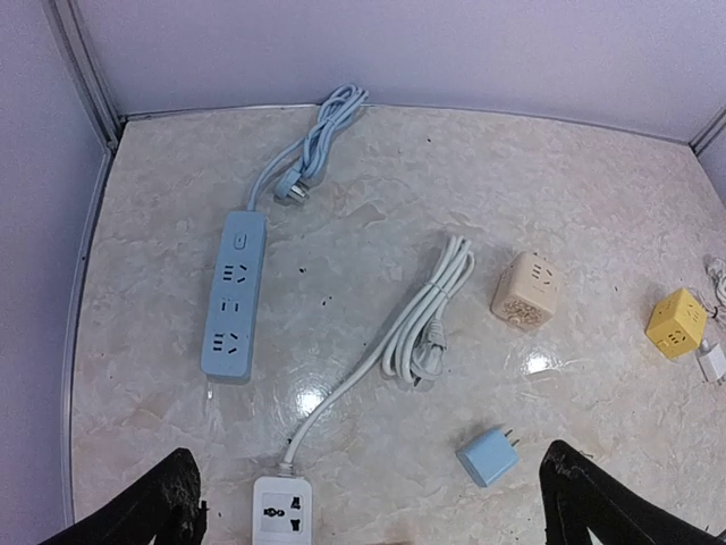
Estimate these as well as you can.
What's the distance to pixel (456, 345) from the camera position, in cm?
around 40.0 centimetres
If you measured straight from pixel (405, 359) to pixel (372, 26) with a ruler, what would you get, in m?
around 0.403 metres
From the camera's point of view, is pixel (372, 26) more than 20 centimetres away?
yes
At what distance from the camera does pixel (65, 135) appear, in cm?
around 37.7 centimetres
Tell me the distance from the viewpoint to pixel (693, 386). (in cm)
around 40.7 centimetres
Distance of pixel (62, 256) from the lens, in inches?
around 14.9 inches
